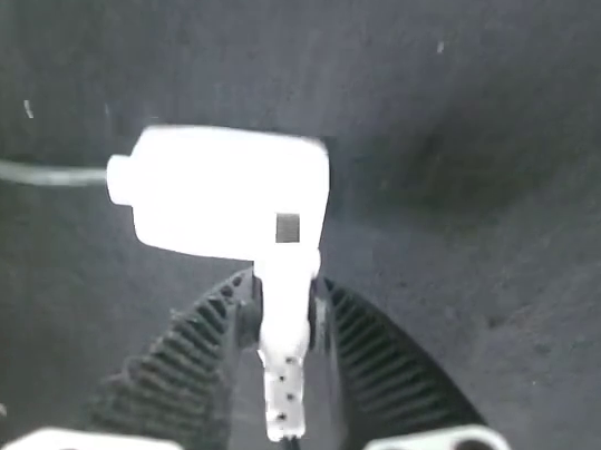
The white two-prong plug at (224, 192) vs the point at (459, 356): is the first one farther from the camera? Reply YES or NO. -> NO.
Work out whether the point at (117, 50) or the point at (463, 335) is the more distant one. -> The point at (463, 335).
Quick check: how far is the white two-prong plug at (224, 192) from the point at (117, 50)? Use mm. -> 40 millimetres.
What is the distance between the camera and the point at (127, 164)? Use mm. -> 127 millimetres.
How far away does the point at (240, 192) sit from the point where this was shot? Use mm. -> 125 millimetres.
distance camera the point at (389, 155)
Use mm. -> 130 millimetres.
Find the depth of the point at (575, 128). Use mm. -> 121 millimetres.
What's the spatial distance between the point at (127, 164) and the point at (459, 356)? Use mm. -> 134 millimetres.
